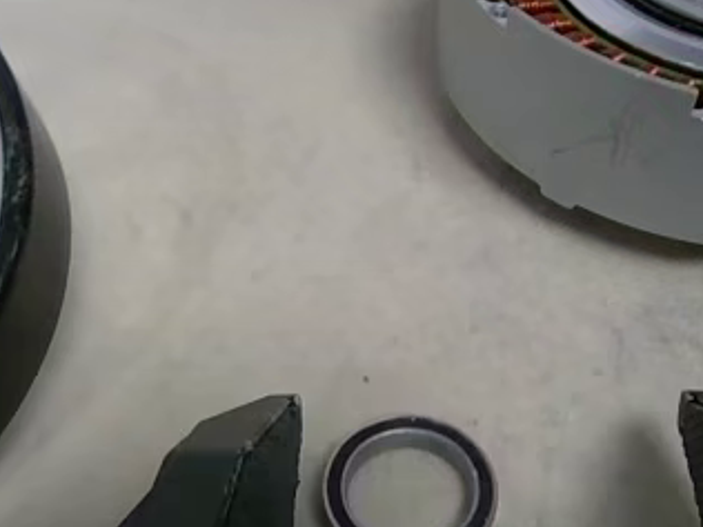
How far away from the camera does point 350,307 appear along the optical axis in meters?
0.120

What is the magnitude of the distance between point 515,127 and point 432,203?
0.66 inches

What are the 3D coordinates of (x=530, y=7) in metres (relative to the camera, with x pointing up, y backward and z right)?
(0.038, -0.132, 0.027)

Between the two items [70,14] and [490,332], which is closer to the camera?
[490,332]

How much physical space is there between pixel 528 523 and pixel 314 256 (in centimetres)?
4.9

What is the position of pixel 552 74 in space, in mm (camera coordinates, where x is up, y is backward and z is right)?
(24, -115, 26)

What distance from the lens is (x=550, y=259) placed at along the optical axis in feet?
0.414

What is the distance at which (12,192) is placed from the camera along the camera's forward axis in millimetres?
96

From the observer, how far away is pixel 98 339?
11.6cm

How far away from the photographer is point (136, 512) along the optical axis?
0.273 ft

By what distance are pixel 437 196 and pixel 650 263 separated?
0.033 metres

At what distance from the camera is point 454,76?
5.38 inches

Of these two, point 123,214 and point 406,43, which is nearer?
point 123,214

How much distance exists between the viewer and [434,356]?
0.114m

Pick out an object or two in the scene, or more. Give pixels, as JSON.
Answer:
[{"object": "tiny thin ring", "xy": [412, 494]}]

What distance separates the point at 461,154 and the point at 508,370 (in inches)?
1.69

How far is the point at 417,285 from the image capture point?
0.403 ft
